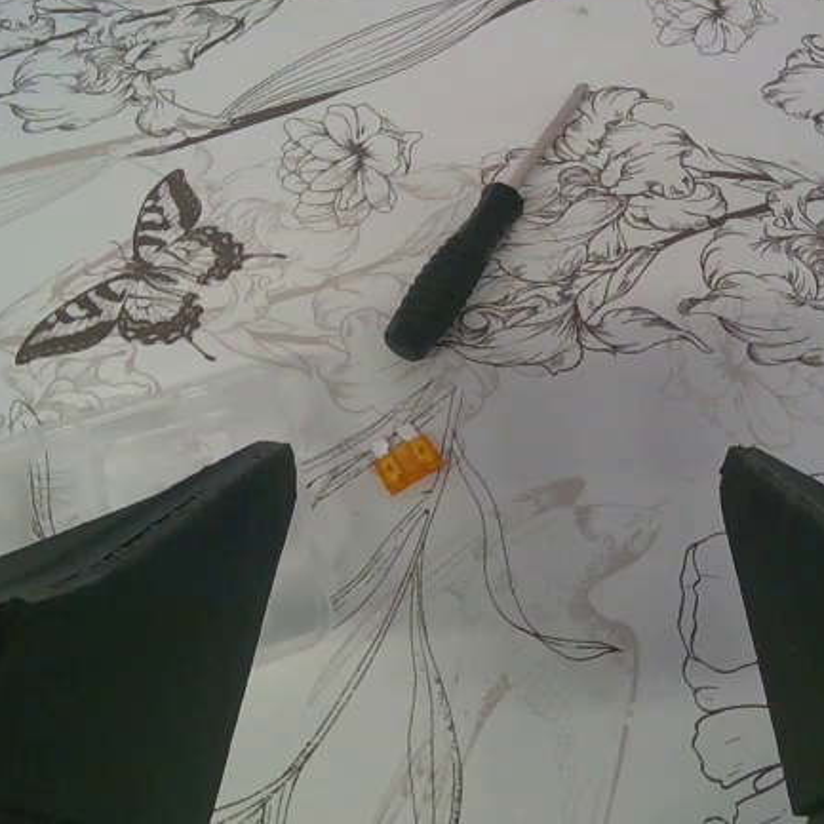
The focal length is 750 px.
The remaining forward travel before the fingers are even with the tiny orange fuse at pixel (412, 457) is 4.3 centimetres.
Compared with the jaws, the tiny orange fuse at pixel (412, 457) is off to the left.
